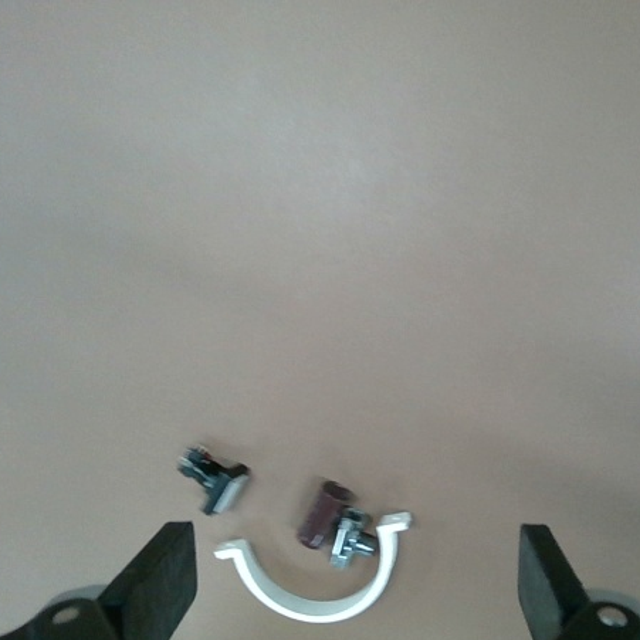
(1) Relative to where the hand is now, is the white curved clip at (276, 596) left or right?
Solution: Left.
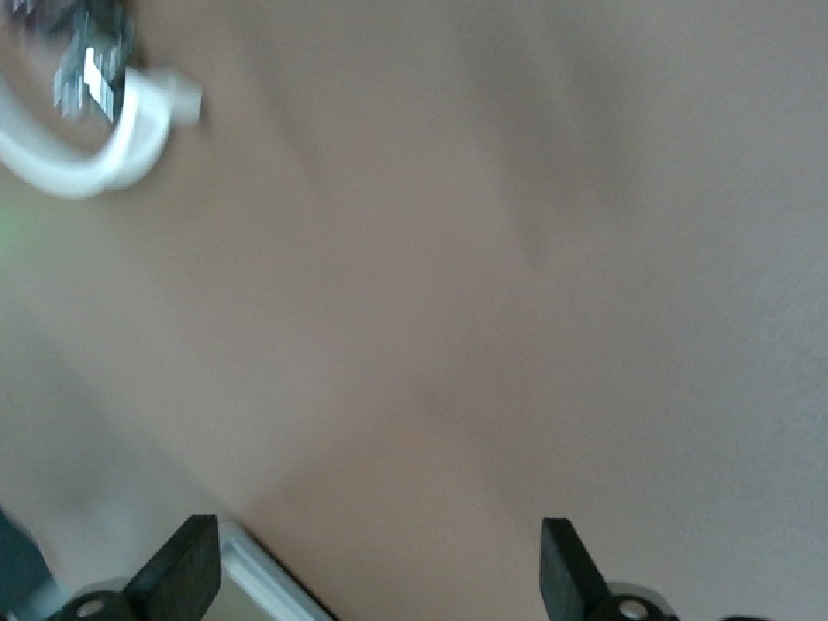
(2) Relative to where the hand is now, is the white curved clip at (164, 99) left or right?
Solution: Left.
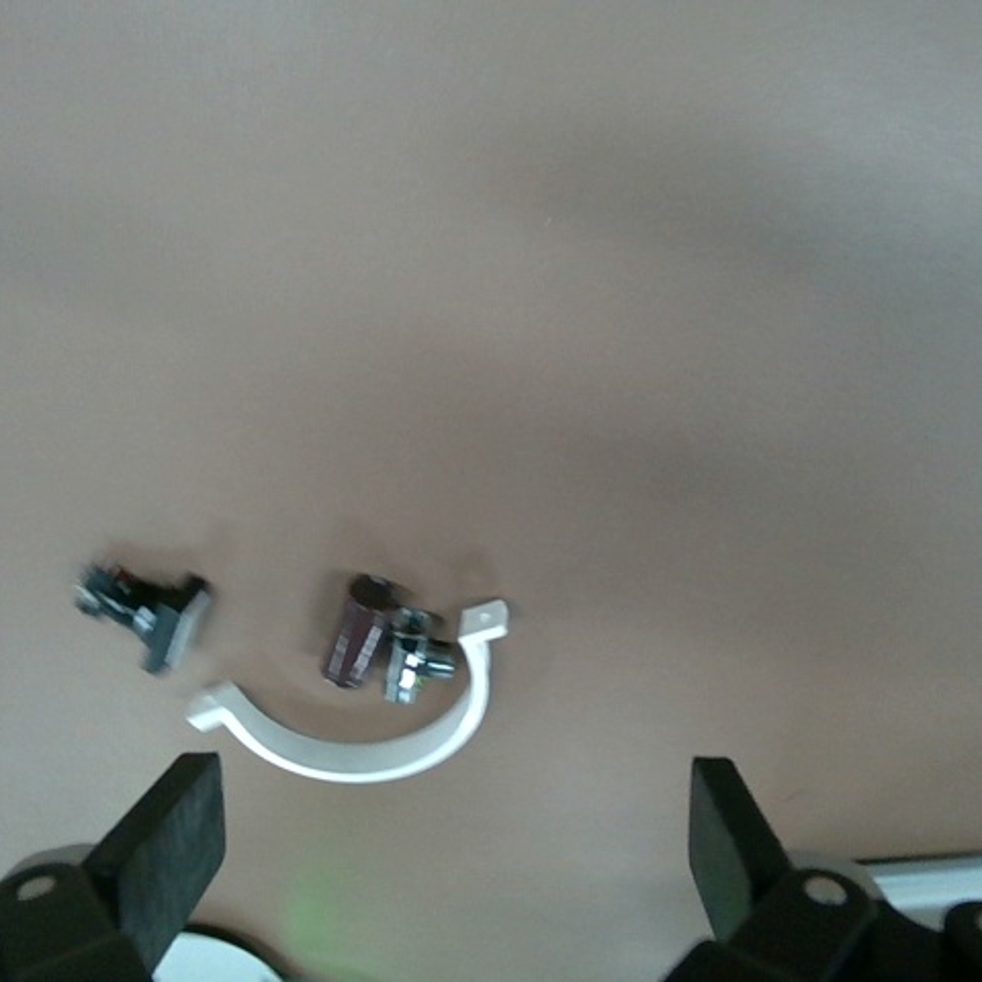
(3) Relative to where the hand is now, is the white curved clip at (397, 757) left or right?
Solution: Left.
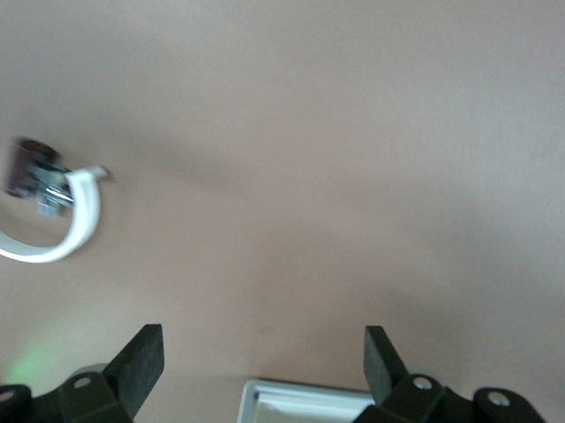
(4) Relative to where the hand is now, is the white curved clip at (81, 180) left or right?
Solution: Left.
